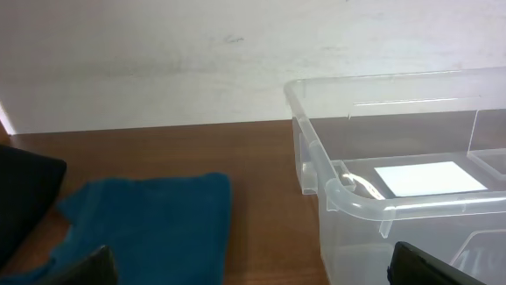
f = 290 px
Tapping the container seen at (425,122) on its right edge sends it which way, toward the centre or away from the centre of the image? Toward the centre
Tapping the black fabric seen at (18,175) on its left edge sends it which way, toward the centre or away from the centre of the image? Toward the centre
